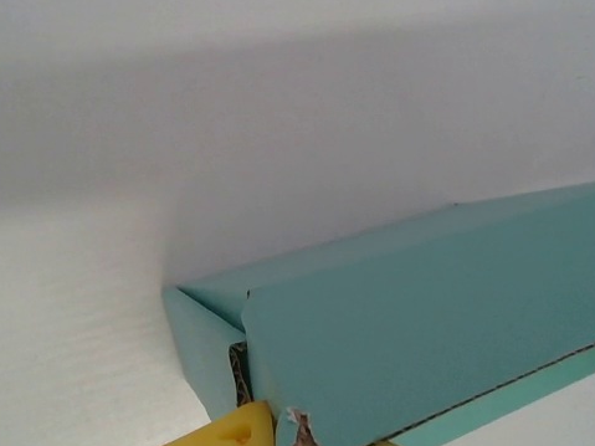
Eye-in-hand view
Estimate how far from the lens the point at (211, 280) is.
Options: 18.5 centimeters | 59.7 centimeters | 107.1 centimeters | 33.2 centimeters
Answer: 18.5 centimeters
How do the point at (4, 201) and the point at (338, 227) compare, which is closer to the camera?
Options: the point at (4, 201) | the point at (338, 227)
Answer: the point at (4, 201)
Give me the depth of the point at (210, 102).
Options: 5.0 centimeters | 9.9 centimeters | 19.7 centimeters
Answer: 19.7 centimeters
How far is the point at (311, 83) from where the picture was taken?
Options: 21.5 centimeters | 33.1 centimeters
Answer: 21.5 centimeters
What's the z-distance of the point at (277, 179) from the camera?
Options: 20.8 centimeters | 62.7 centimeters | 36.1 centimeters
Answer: 20.8 centimeters
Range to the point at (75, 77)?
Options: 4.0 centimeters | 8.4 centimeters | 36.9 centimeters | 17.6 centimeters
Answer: 17.6 centimeters
